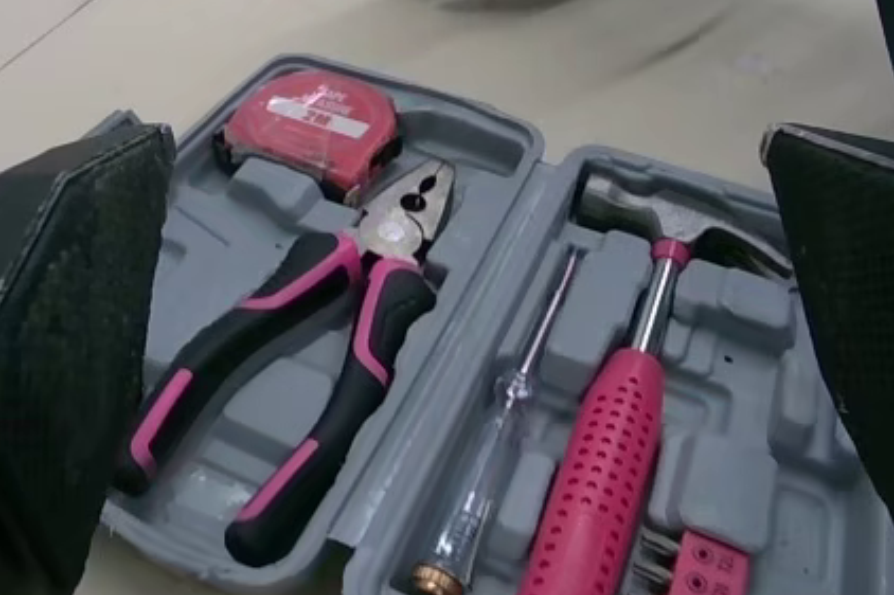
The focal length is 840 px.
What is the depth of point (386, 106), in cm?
31.4
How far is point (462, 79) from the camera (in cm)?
39.3
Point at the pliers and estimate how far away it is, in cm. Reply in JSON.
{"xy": [378, 253], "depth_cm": 26.2}
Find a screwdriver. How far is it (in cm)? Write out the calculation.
Pixel: (589, 521)
Edges: (574, 429), (656, 458)
Span in the image = sqrt((656 - 574)**2 + (458 - 429)**2) = 87 px
Physical span ~ 2.2 cm
Distance = focal length * physical span / span in the image = 840 * 2.2 / 87 = 21.2 cm
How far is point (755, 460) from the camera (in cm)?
21.4
